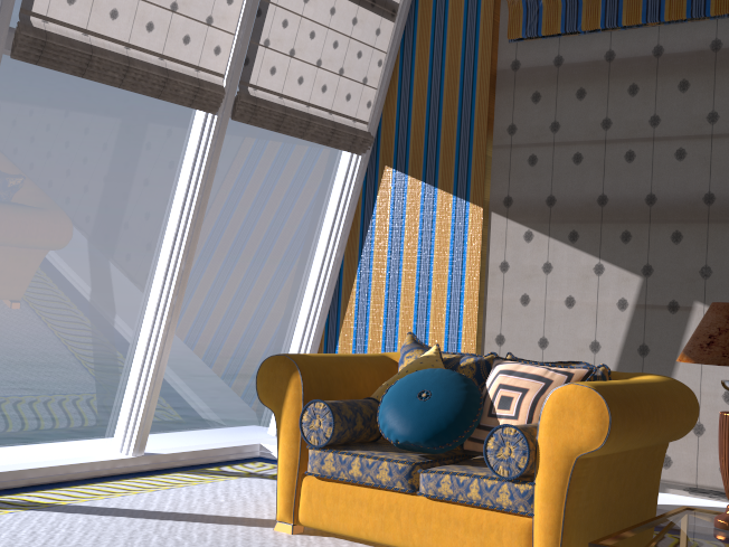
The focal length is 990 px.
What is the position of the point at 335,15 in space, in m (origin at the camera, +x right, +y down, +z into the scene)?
(-0.18, -1.68, 6.44)

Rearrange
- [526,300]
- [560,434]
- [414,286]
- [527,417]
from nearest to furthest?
1. [560,434]
2. [527,417]
3. [526,300]
4. [414,286]

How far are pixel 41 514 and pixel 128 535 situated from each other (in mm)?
592

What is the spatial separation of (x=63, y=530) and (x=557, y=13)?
4.17 meters

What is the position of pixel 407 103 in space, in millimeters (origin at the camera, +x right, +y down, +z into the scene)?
(302, -1190, 6927)

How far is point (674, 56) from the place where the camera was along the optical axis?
19.1ft

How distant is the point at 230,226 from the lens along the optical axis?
3102 centimetres

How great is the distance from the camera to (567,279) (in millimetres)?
6147

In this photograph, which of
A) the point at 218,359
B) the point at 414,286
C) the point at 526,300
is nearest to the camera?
the point at 526,300

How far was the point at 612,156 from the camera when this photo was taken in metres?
6.02

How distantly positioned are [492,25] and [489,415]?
10.5ft

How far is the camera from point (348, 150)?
6.89 metres

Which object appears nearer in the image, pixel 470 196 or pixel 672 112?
pixel 672 112

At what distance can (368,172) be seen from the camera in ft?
23.3

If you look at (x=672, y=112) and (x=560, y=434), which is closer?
(x=560, y=434)

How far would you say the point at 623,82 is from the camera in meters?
6.01

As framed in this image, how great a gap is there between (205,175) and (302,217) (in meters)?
26.5

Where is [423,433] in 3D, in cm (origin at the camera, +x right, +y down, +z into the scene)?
(25, 68, 422)

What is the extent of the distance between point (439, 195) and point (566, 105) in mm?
1053

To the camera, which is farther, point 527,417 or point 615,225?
point 615,225

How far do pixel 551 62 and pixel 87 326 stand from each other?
24.3 metres

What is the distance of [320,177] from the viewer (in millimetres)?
32628

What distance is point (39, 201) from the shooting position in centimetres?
2767
